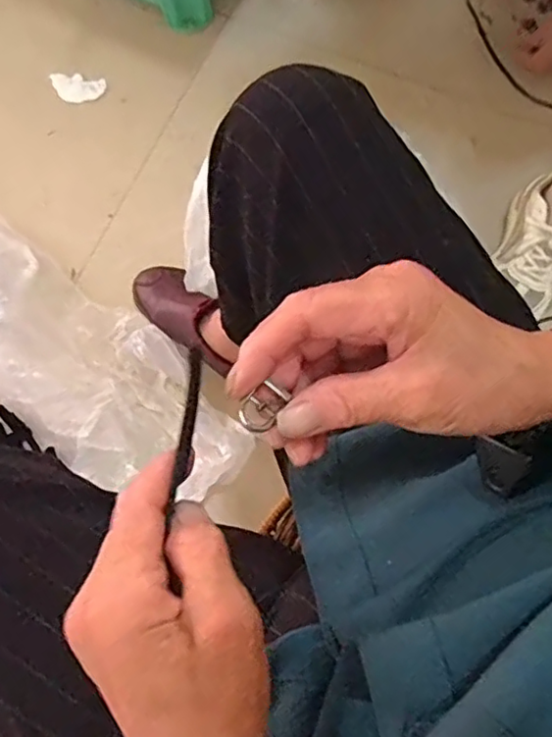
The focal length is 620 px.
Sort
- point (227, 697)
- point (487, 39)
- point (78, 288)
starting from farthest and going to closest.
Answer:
point (487, 39) > point (78, 288) > point (227, 697)

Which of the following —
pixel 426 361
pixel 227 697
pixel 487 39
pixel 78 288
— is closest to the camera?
pixel 227 697

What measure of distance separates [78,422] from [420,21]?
81.2 cm

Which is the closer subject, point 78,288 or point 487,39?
point 78,288

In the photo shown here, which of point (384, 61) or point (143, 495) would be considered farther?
point (384, 61)

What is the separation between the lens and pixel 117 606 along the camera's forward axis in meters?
0.209

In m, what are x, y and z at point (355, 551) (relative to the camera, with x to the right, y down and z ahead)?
(0.043, 0.099, 0.332)

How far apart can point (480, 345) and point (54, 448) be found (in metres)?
0.665

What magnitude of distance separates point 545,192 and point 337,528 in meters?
0.611

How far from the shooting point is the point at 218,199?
45.1 centimetres

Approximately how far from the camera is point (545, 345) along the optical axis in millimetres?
255

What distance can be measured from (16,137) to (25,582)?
797 millimetres

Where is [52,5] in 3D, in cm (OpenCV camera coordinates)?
(-36.4, -59.1, 100.5)

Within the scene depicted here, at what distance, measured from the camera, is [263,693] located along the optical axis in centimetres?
21.7

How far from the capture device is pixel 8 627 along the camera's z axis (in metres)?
0.342

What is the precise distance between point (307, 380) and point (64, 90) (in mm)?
893

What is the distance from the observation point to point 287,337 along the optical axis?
23.2 centimetres

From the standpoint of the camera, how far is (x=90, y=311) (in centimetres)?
84.8

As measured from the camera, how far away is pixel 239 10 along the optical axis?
98.8 centimetres

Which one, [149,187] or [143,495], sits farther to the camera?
[149,187]

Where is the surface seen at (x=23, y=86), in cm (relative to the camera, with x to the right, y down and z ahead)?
(-40.0, -44.5, 97.6)

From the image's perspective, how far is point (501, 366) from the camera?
237 mm

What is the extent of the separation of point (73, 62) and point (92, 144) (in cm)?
15.5
